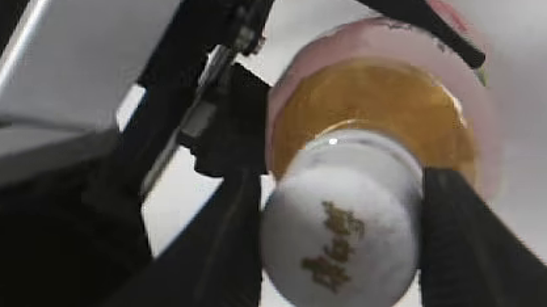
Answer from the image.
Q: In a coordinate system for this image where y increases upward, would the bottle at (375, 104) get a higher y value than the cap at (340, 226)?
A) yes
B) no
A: A
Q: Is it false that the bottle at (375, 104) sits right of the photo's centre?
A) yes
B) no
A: B
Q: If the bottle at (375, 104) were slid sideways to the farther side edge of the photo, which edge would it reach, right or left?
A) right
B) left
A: B
